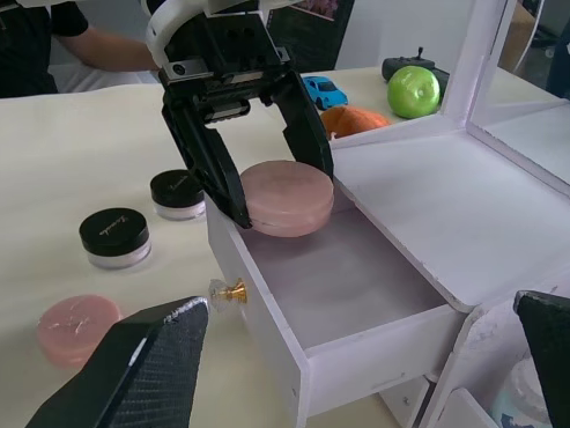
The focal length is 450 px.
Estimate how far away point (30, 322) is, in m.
0.323
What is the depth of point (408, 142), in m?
0.323
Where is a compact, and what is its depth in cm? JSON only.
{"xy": [115, 234], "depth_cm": 36.6}
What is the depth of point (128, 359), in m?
0.067
